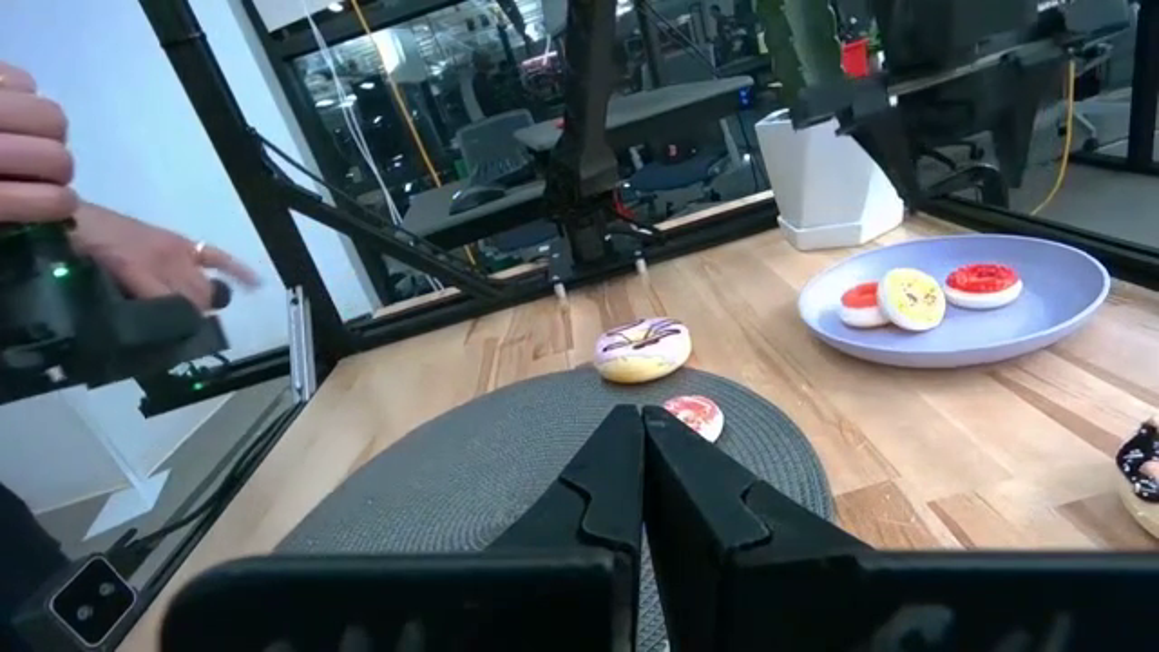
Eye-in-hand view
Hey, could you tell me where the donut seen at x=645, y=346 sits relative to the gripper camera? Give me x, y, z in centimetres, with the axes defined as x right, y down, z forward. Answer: [4.4, 1.5, 47.3]
